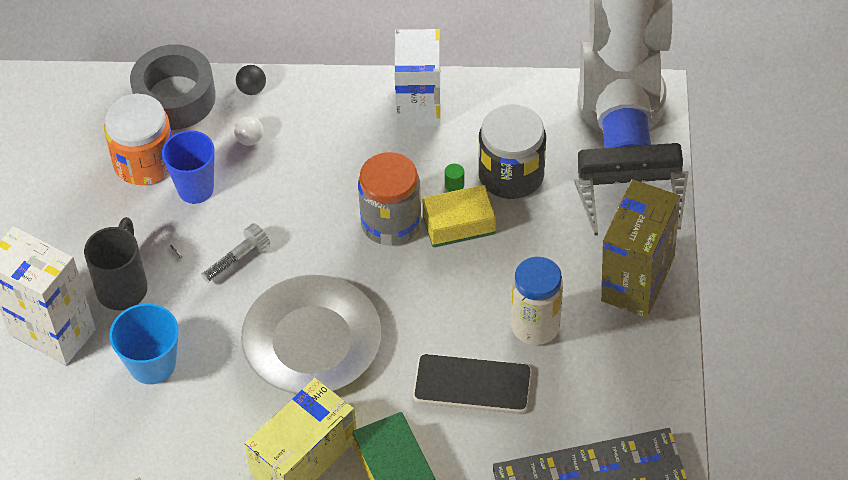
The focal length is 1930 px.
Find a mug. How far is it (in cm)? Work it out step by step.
Location: (116, 266)
Edge pixels: (105, 228), (125, 309)
Span in the image = √((125 - 105)² + (309 - 228)²) = 83 px
Actual span ≈ 10.8 cm
Distance = focal length · actual span / span in the image = 1930 · 10.8 / 83 = 251.1 cm
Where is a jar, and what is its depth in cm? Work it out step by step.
Location: (137, 138)
Edge pixels: (128, 95), (150, 183)
Span in the image = √((150 - 128)² + (183 - 95)²) = 91 px
Actual span ≈ 12.2 cm
Distance = focal length · actual span / span in the image = 1930 · 12.2 / 91 = 258.7 cm
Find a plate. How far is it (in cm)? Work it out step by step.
Location: (311, 333)
Edge pixels: (241, 339), (380, 327)
Span in the image = √((380 - 241)² + (339 - 327)²) = 140 px
Actual span ≈ 17.8 cm
Distance = focal length · actual span / span in the image = 1930 · 17.8 / 140 = 245.4 cm
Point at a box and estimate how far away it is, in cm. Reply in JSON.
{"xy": [639, 247], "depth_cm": 233.0}
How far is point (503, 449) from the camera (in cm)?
237.5
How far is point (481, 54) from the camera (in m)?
3.532
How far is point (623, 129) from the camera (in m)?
2.476
